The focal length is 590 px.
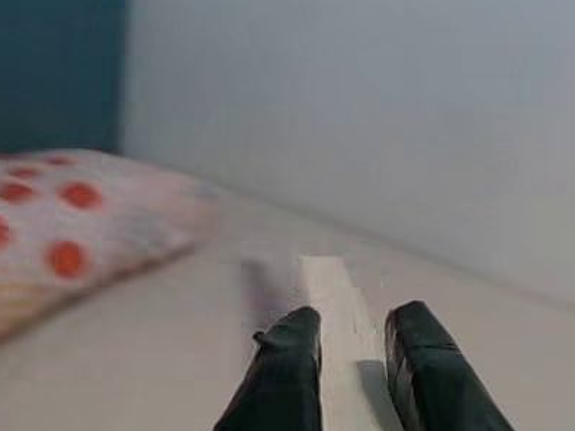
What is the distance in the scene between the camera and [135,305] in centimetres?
85.2

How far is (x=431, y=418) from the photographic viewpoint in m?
0.071

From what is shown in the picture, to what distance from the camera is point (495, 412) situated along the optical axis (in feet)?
0.237

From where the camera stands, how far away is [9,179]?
2.769 ft

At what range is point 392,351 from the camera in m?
0.091

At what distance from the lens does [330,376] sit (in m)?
0.099

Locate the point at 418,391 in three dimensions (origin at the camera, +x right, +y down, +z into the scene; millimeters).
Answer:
(17, 23, 75)

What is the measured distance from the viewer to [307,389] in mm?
73

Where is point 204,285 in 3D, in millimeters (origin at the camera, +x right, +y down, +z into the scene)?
(-133, 111, 929)

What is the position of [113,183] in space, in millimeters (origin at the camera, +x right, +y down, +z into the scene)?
(-268, -48, 912)

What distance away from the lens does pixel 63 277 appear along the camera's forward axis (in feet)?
2.545

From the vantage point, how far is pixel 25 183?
2.761ft
